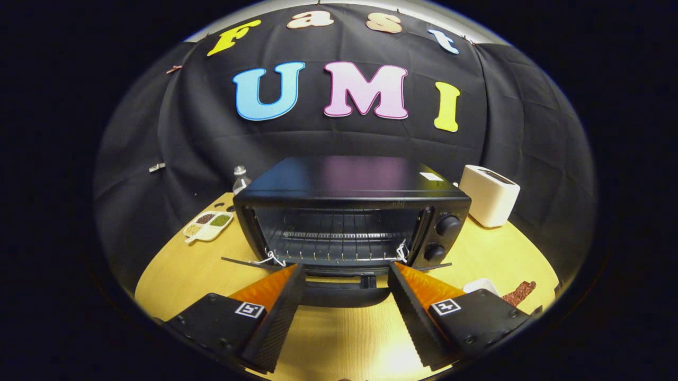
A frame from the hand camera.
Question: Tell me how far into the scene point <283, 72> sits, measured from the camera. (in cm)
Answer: It's 50.9 centimetres away.

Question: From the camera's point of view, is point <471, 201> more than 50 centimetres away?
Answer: Nope.

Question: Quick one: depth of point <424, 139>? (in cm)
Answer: 71.2 centimetres or so.

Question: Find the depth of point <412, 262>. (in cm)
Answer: Estimated at 26.3 centimetres.

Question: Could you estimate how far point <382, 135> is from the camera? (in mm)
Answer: Close to 688 millimetres.

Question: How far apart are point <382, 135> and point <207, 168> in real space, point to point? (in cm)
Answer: Somewhere around 82.6 centimetres.

